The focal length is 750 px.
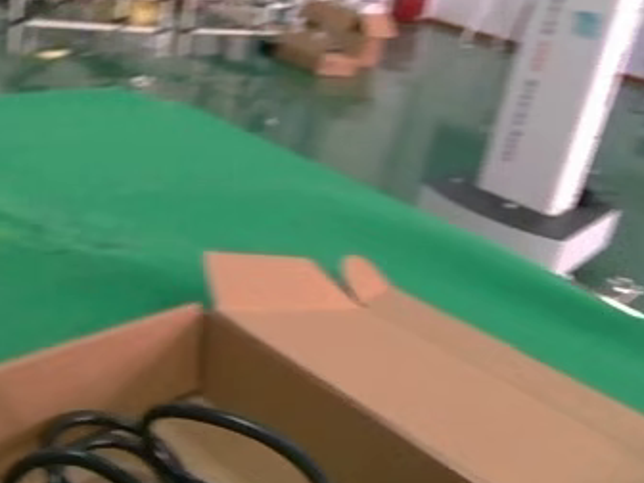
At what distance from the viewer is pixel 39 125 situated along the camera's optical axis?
779 mm

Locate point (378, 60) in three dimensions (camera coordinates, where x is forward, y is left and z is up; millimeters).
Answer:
(5455, -414, 1332)

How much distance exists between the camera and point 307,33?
16.868 feet

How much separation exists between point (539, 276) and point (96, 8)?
4417 millimetres

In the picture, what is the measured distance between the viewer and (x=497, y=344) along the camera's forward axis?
1.853 feet

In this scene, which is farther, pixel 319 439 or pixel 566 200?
pixel 566 200

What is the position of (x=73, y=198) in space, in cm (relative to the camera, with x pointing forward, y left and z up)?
(63.5, 21.0, 3.7)

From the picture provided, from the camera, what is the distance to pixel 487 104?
472.0 cm

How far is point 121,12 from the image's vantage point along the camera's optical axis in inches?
181.97

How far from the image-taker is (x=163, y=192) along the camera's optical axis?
0.693 metres

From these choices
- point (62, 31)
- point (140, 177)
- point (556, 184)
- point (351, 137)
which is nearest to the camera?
point (140, 177)

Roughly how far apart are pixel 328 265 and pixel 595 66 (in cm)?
190.3

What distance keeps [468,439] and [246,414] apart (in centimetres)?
12.0

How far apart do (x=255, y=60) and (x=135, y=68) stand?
0.894m

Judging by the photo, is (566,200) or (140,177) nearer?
(140,177)

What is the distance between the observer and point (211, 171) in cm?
76.9

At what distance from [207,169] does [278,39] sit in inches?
178.76

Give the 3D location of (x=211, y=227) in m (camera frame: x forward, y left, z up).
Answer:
(0.650, 0.095, 0.013)

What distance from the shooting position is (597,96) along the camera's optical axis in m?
2.332

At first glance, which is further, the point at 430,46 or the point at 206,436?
the point at 430,46

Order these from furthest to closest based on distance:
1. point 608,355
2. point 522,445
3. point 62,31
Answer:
point 62,31
point 608,355
point 522,445

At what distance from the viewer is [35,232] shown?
0.567 metres

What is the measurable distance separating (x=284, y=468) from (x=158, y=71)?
4.129 meters
